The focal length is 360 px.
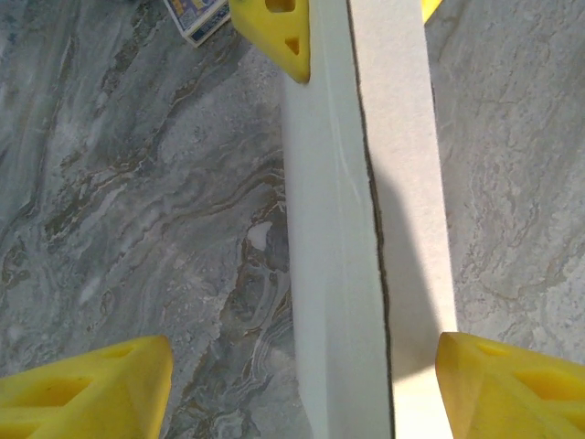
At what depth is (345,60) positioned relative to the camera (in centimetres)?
9.0

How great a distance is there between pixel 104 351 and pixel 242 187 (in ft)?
0.659

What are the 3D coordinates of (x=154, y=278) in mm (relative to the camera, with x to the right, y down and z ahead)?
(-117, 48, 295)

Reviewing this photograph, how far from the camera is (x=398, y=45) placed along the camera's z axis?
9.0 centimetres

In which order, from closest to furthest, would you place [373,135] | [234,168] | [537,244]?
[373,135]
[537,244]
[234,168]

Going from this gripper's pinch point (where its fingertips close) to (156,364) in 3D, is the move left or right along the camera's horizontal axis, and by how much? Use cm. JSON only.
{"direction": "left", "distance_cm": 3.5}

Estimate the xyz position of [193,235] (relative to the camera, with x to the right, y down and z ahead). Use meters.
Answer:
(-0.083, 0.012, 0.286)

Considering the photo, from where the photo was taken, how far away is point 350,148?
90 mm

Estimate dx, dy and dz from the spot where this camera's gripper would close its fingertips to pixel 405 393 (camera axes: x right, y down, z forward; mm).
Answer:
(26, 9, -2)

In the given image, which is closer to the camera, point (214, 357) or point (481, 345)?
point (481, 345)

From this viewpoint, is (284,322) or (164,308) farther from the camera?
(164,308)

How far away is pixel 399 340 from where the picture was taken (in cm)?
9.0

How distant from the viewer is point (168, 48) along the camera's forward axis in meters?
0.331

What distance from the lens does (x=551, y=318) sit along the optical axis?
186mm

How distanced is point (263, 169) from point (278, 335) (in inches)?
4.70

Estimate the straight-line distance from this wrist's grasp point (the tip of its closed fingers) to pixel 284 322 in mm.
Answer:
156

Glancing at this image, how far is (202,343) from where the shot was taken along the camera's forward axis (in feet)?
0.877

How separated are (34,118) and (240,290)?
33.4 centimetres

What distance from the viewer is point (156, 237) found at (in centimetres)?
30.1

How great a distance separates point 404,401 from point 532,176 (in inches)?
6.57

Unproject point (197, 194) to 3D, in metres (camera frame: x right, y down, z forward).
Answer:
(-0.080, -0.021, 0.291)

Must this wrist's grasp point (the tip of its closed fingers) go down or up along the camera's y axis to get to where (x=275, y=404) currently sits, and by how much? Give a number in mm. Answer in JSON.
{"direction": "down", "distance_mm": 88}

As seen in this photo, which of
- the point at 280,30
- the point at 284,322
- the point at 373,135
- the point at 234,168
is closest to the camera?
the point at 373,135

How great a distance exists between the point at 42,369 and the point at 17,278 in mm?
379

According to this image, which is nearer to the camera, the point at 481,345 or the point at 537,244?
the point at 481,345

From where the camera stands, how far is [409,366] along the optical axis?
0.298ft

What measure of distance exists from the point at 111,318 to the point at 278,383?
0.163 metres
